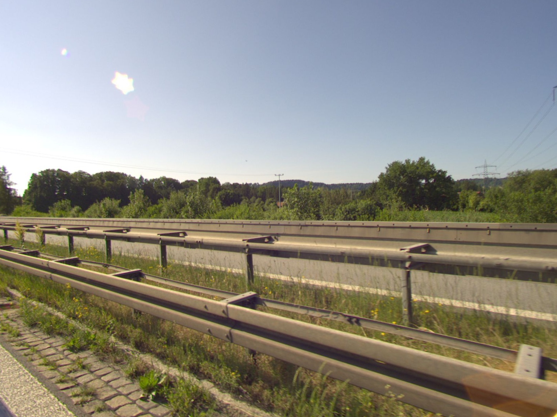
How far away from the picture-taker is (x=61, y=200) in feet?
166

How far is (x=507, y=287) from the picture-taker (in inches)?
124

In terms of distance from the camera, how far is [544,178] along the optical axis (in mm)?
80084

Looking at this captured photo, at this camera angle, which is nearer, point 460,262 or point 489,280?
point 460,262

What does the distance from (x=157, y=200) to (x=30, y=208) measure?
4359 centimetres

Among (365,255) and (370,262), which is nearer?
(365,255)

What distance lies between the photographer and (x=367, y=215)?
18709 mm

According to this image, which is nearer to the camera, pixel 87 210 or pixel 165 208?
pixel 165 208

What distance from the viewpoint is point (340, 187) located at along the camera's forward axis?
67.5 feet

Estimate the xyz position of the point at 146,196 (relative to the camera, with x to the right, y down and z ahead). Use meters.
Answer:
(-13.23, -1.17, 35.62)

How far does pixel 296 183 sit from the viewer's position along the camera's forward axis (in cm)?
2135

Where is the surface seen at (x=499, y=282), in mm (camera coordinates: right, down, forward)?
(1869, 610, 3132)

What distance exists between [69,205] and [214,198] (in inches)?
1215

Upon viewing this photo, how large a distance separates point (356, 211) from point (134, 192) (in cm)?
2458

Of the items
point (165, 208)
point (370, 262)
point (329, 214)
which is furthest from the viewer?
point (165, 208)

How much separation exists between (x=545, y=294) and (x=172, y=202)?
2955 cm

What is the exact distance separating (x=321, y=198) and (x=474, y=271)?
18.7 m

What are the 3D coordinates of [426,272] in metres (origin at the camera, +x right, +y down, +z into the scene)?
(1.32, 0.56, 3.29)

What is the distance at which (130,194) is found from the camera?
35.8 m

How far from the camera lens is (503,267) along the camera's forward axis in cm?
276

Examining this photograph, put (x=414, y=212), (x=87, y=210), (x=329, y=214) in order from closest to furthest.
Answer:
1. (x=414, y=212)
2. (x=329, y=214)
3. (x=87, y=210)

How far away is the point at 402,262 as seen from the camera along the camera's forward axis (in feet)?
11.0

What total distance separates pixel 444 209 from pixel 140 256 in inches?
558
